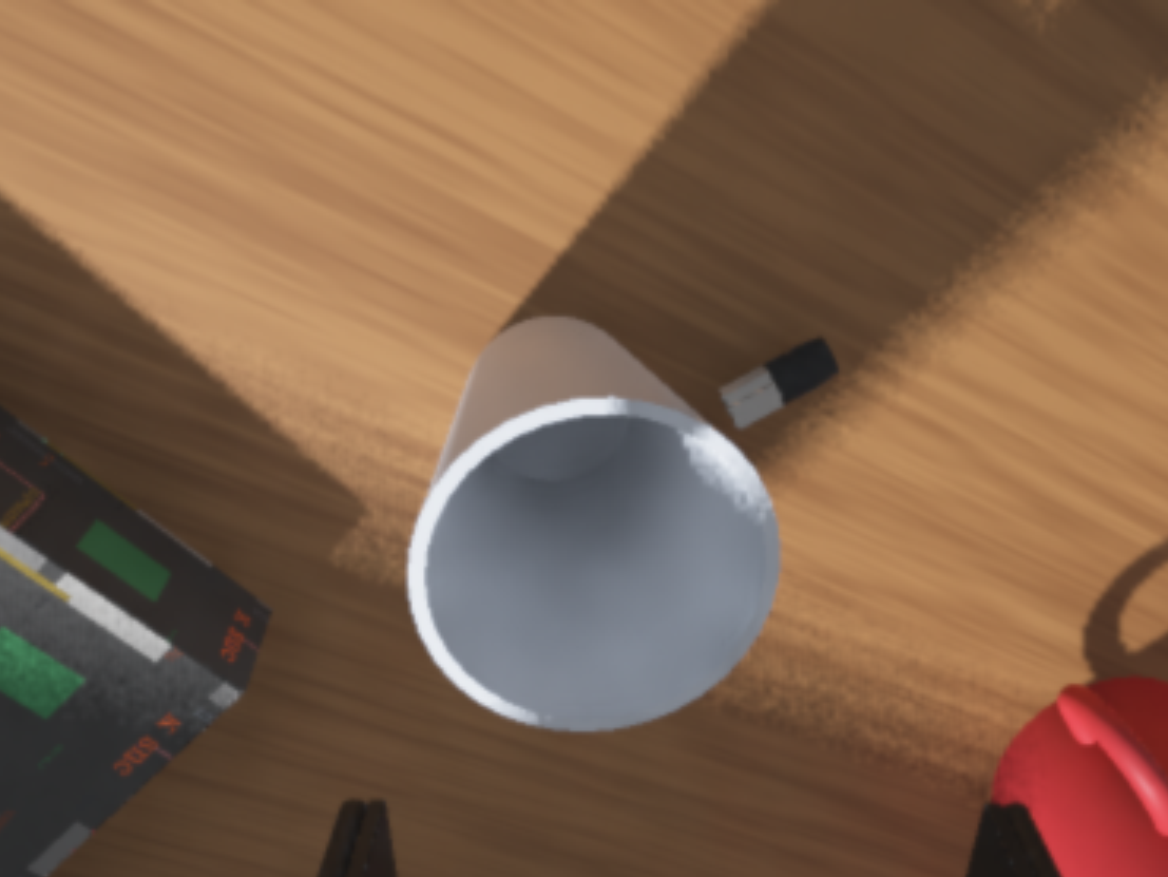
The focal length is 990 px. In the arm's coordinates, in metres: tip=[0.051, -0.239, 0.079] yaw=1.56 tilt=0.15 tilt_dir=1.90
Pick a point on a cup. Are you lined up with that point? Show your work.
Cup: pixel (587, 536)
Where the gripper would land: (571, 452)
Gap right in the image: about 0.001 m
Gap up in the image: about -0.011 m
Image right, in the arm's axes = (cos(yaw), sin(yaw)) = (cos(1.56), sin(1.56)) = (0.011, 1.000)
Image up, in the arm's axes = (-sin(yaw), cos(yaw)) = (-1.000, 0.011)
Move = gap right * image right + gap up * image up = 0.001 * (0.011, 1.000) + (-0.011) * (-1.000, 0.011) = (0.011, 0.001) m
Target = tip + move = (0.051, -0.239) + (0.011, 0.001) = (0.062, -0.238) m
Distance to move = sqrt(0.011^2 + 0.001^2) = 0.011 m
Lined up (within 0.02 m)? 0.011 < 0.02, so yes
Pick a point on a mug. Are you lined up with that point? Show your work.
Mug: pixel (1131, 856)
Where the gripper would land: (571, 452)
Gap right in the image: about 0.170 m
Gap up in the image: about -0.119 m
Image right, in the arm's axes = (cos(yaw), sin(yaw)) = (cos(1.56), sin(1.56)) = (0.011, 1.000)
Image up, in the arm's axes = (-sin(yaw), cos(yaw)) = (-1.000, 0.011)
Move = gap right * image right + gap up * image up = 0.170 * (0.011, 1.000) + (-0.119) * (-1.000, 0.011) = (0.121, 0.169) m
Target = tip + move = (0.051, -0.239) + (0.121, 0.169) = (0.172, -0.070) m
Distance to move = sqrt(0.121^2 + 0.169^2) = 0.208 m
Lined up (within 0.02 m)? 0.208 >= 0.02, so no
